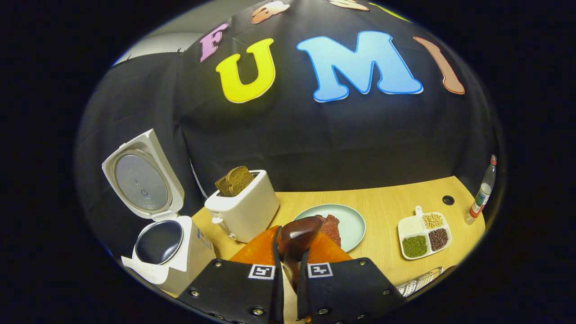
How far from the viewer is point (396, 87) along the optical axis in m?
0.26

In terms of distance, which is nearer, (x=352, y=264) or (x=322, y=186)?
(x=352, y=264)

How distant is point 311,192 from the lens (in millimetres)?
538

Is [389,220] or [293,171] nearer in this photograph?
[389,220]

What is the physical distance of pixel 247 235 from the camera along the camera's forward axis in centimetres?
33.4

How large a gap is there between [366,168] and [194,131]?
81.5 centimetres

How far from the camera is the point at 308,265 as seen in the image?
67mm

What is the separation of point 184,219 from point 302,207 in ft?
1.21

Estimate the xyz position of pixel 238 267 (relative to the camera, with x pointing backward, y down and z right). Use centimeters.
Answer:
(-5.9, 6.8, -2.9)

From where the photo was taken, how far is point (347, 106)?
13.95 inches

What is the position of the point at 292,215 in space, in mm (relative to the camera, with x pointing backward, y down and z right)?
(-442, 186, 12)

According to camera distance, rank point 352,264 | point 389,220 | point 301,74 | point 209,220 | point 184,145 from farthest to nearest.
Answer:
point 184,145 > point 209,220 > point 301,74 > point 389,220 > point 352,264

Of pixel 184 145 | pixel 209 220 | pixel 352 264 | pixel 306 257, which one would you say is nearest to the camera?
pixel 352 264

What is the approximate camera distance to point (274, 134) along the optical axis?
49.7 cm

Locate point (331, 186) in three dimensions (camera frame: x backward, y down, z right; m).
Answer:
(-0.497, 0.088, 0.153)

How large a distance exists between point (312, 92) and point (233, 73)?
0.35m

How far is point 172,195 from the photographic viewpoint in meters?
0.26

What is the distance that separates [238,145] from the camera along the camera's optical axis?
58.3 centimetres

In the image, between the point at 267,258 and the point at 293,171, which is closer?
the point at 267,258

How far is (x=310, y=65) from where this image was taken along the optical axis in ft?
1.11

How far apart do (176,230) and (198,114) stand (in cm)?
63.1

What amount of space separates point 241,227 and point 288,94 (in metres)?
0.46

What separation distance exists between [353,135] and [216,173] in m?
0.66
